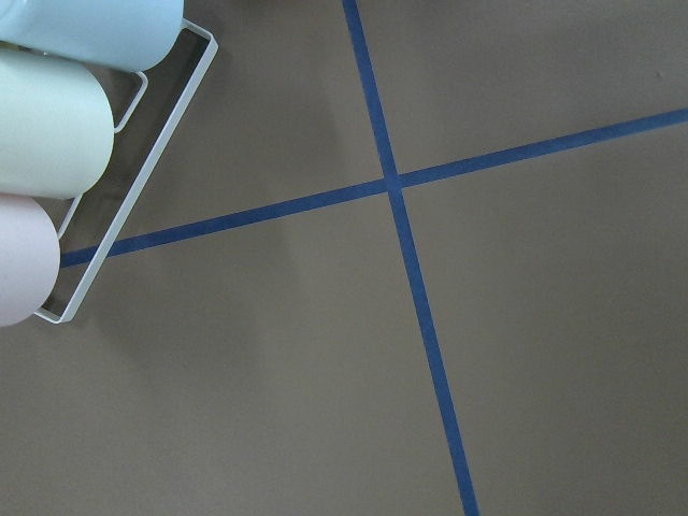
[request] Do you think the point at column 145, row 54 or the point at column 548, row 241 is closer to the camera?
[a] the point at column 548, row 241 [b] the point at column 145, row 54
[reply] [b] the point at column 145, row 54
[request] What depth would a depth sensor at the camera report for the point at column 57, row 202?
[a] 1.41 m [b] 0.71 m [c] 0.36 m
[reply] [c] 0.36 m
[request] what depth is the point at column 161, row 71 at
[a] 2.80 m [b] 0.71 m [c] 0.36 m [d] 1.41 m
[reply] [c] 0.36 m
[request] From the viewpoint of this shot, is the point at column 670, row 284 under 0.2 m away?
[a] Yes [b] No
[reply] [b] No
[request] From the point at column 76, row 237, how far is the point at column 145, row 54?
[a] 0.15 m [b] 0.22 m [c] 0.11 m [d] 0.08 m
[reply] [a] 0.15 m
